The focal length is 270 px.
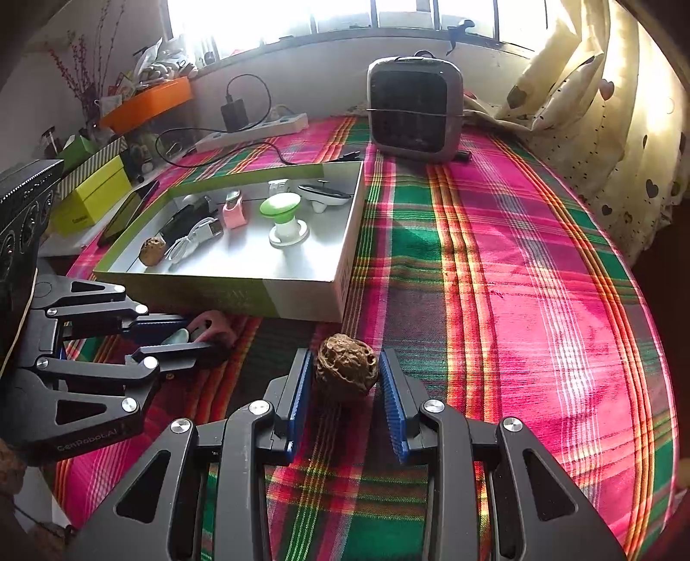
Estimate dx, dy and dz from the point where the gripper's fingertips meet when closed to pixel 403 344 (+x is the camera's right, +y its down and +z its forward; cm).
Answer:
(3.2, -0.7, 1.0)

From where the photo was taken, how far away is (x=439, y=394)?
0.385 feet

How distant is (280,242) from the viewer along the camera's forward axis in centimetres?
20.2

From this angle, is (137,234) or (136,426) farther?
(137,234)

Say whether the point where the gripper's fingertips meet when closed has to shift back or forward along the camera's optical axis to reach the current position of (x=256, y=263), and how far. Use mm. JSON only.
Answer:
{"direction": "forward", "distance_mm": 63}

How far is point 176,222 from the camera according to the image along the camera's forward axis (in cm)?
21.9

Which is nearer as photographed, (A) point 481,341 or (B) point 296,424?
(B) point 296,424

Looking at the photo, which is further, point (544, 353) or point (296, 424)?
point (544, 353)

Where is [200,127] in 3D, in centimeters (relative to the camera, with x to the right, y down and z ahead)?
(-41.2, -46.8, 58.3)

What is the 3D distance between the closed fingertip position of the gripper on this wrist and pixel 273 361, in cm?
4.1

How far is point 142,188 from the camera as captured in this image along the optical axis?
0.359 m

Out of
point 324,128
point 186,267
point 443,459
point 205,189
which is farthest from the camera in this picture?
point 324,128

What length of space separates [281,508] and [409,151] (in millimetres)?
343

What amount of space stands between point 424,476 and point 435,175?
275 mm

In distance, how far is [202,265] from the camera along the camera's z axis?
0.655ft

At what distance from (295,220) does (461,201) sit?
154mm

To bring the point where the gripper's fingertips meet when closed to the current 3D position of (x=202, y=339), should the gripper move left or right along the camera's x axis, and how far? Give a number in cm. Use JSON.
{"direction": "left", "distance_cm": 7.8}

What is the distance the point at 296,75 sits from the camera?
1.520 ft

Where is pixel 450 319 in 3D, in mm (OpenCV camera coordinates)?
(63, 17, 145)

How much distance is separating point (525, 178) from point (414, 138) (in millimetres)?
154

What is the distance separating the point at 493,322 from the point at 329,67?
0.611 m

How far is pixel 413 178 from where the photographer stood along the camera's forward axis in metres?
0.257

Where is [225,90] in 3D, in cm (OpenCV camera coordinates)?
(-30.6, -52.1, 50.1)

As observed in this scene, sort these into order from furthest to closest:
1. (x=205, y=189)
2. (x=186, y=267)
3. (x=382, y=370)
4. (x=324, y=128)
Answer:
(x=324, y=128), (x=205, y=189), (x=186, y=267), (x=382, y=370)

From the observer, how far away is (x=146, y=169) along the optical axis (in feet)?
1.615

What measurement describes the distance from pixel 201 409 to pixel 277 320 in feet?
0.235

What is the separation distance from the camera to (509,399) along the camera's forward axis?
10.7 centimetres
